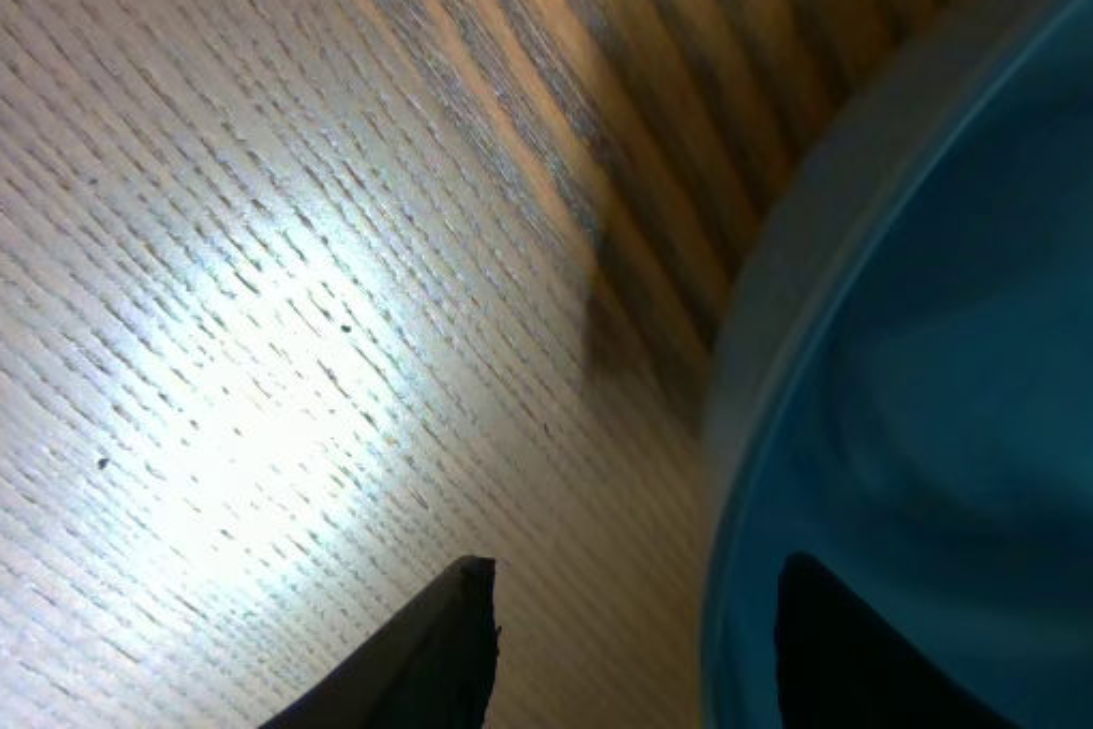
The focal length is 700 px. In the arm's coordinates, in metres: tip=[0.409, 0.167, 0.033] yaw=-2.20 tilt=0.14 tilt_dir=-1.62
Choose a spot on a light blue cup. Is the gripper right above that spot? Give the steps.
Light blue cup: at (1004, 425)
Spot straight below the gripper: (590, 435)
Offset right in the image ≈ 0.081 m
Offset up in the image ≈ 0.002 m
Image right, in the arm's axes = (cos(yaw), sin(yaw)) = (cos(-2.20), sin(-2.20)) = (-0.589, -0.808)
Image up, in the arm's axes = (-sin(yaw), cos(yaw)) = (0.808, -0.589)
Move = offset right × image right + offset up × image up = 0.081 × (-0.589, -0.808) + 0.002 × (0.808, -0.589) = (-0.046, -0.067) m
New position = tip + move = (0.409, 0.167) + (-0.046, -0.067) = (0.363, 0.100) m
Distance to move = √((-0.046)² + (-0.067)²) = 0.081 m
Lined up (within 0.02 m)? 0.081 ≥ 0.02, so no
